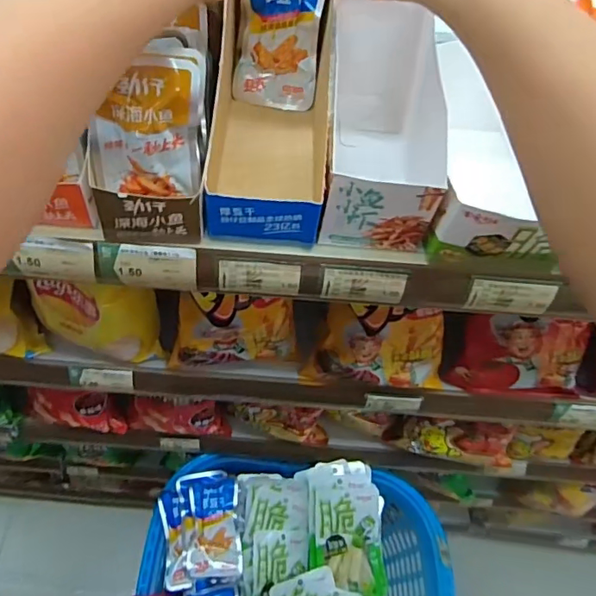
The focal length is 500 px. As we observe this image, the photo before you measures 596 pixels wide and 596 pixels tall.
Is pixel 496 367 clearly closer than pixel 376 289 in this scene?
No

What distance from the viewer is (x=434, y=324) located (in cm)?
48.7

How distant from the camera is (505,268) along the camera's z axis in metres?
0.36

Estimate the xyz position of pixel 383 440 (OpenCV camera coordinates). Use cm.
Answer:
(12.0, 20.4, 76.8)

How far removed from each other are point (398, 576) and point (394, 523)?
71 millimetres

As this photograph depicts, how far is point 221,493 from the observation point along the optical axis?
28.43 inches

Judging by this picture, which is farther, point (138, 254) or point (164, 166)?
point (138, 254)

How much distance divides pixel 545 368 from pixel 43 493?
1.15 metres

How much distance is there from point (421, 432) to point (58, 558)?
1.14 metres

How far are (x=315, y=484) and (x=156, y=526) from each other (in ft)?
0.75

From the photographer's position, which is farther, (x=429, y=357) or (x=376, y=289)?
(x=429, y=357)

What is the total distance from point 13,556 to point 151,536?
0.82 meters

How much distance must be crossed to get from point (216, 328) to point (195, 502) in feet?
1.15

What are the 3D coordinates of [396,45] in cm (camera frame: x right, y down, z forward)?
(8.2, -21.5, 42.3)

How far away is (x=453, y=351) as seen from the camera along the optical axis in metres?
0.56

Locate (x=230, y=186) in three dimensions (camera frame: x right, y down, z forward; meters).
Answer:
(-0.053, -0.088, 0.385)

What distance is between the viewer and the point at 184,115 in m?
0.29

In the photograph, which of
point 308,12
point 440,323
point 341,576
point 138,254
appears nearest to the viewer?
point 138,254

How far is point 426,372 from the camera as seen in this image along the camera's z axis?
1.784 feet

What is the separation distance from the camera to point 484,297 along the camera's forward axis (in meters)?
0.38

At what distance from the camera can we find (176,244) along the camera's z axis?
0.35 m

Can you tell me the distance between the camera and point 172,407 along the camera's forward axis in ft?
2.22

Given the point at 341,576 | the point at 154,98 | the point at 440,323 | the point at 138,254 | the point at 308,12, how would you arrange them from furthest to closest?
the point at 341,576, the point at 440,323, the point at 308,12, the point at 138,254, the point at 154,98
